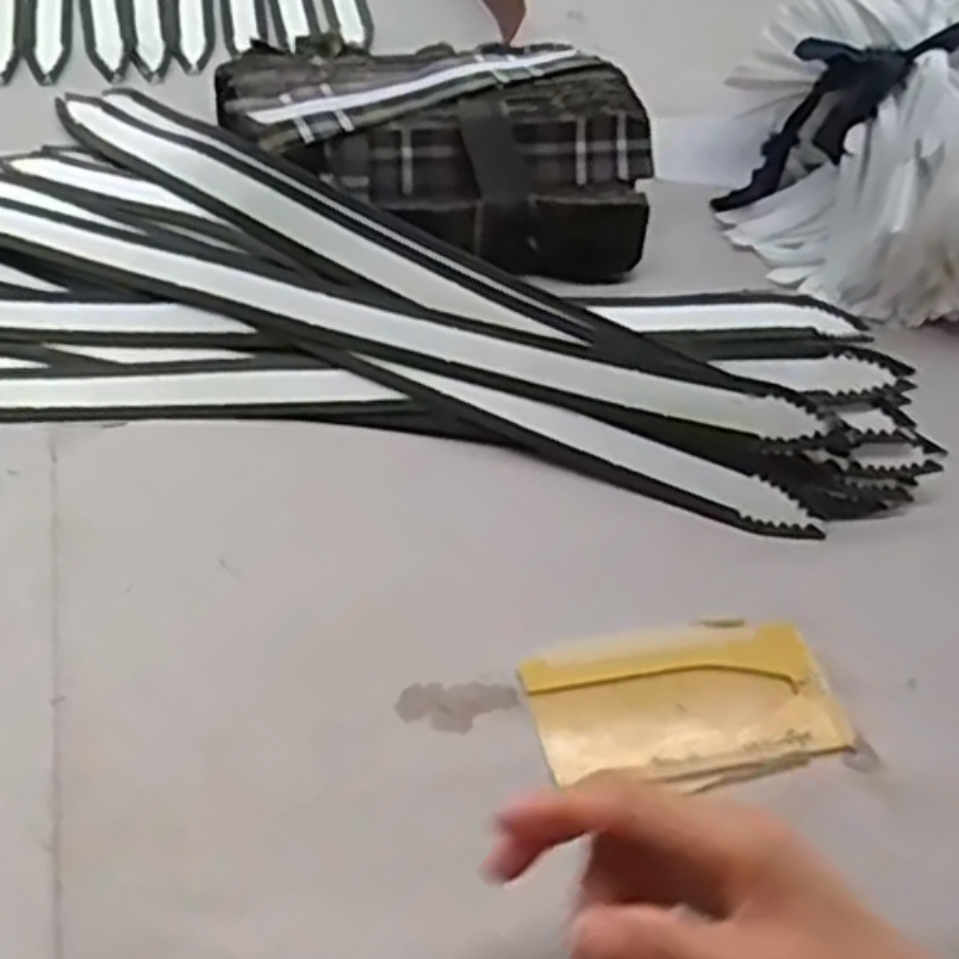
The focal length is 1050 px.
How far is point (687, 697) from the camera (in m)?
0.47
